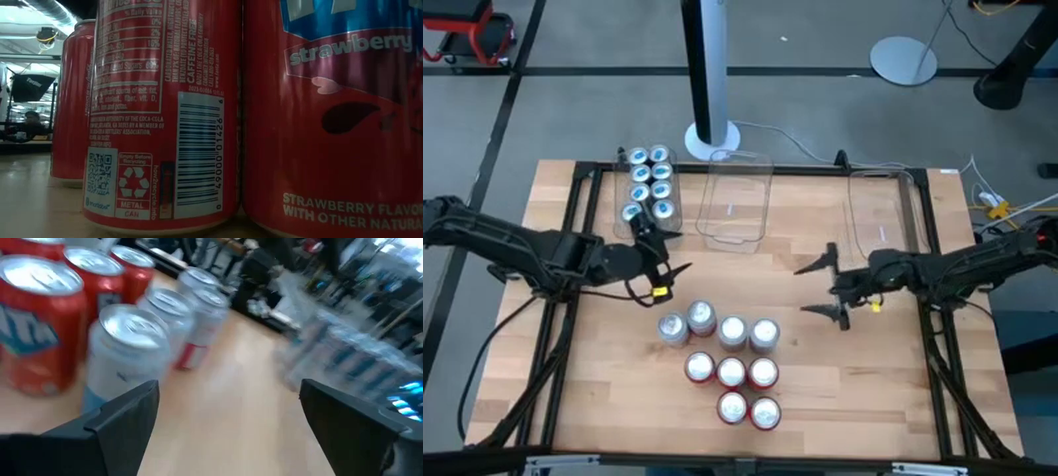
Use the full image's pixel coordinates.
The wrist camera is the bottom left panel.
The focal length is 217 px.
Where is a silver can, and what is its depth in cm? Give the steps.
Pixel: (126, 350)
Edge pixels: (88, 355), (168, 362)
Apparent size = √((168 - 88)² + (362 - 355)²) = 80 px
True size ≈ 6.8 cm
Distance = focal length · true size / apparent size = 217 · 6.8 / 80 = 18.4 cm
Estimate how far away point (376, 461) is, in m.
0.068
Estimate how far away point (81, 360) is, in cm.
25.1
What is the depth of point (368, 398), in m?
0.454
